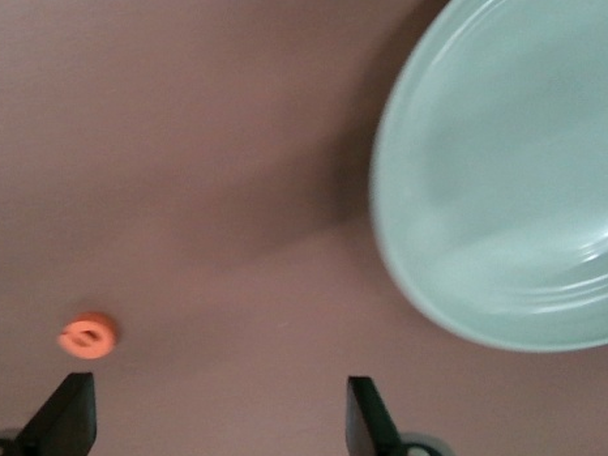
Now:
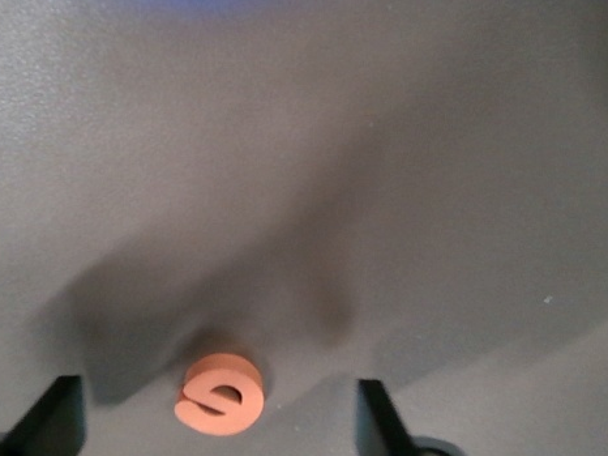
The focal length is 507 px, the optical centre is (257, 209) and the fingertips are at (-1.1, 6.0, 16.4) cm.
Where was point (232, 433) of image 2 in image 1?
[93, 357]
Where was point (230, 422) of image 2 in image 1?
[92, 351]
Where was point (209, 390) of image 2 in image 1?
[80, 331]
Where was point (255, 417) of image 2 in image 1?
[108, 351]
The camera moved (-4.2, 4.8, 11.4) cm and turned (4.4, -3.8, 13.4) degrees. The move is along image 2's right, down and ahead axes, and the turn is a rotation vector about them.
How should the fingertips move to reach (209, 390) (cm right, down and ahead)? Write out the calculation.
In image 1: (80, 331)
Lens distortion: small
Corrected for the turn = (80, 331) rotated by (-4.4, 3.8, -13.4) degrees = (150, 404)
Parallax in x = 150 - 209 = -59 px
Pixels from centre = 150 - 257 = -107 px
Depth = (focal length * move right - pixels from centre * move ahead) / parallax = (507 * (-4.2) - (-107) * 11.4) / (-59) = (-2129.4 - (-1219.8)) / (-59) = -909.6 / (-59) = 15.4 cm
Right of the camera = (x - centre x) * depth / focal length = (209 - 257) * 15.4 / 507 = -1.5 cm
Down from the camera = (y - centre y) * depth / focal length = (390 - 209) * 15.4 / 507 = 5.5 cm
From the fingertips = (right, down, depth) - fingertips = (-1.5, 5.5, 15.4) - (-1.1, 6.0, 16.4) = (-0.4, -0.5, -1.0) cm
Between the fingers? yes
